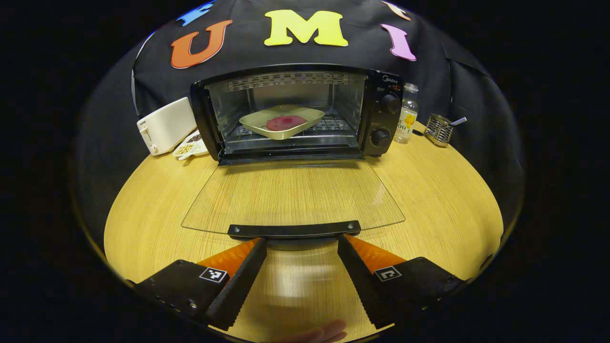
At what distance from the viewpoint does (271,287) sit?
0.369 ft

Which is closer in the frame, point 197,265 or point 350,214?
point 197,265

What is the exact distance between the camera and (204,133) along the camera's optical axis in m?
0.202

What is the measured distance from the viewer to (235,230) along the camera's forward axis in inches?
5.80

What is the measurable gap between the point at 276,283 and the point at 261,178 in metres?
0.179

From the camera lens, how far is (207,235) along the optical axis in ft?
0.521

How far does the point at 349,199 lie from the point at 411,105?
291 millimetres

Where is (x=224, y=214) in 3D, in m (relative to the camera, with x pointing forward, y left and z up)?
(0.187, 0.110, -0.063)

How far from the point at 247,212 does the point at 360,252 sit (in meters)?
0.152

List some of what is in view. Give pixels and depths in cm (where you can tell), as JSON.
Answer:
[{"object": "cream tray", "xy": [259, 125], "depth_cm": 27.1}, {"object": "clear bottle", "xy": [406, 114]}, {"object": "wire holder", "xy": [438, 128]}, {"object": "white toaster", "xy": [164, 126]}, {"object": "black electric oven", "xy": [381, 112], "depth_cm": 18.6}, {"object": "round wooden table", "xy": [452, 209]}]

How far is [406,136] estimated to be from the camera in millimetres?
304

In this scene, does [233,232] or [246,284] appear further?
[233,232]

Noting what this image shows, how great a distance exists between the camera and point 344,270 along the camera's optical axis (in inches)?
5.00

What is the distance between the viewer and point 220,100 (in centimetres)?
20.5

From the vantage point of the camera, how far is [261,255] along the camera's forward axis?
4.73 inches

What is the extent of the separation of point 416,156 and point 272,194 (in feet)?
1.083

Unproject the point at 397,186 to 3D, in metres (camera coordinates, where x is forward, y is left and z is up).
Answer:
(0.215, -0.156, -0.022)

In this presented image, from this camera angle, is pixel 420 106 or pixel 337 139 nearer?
pixel 337 139
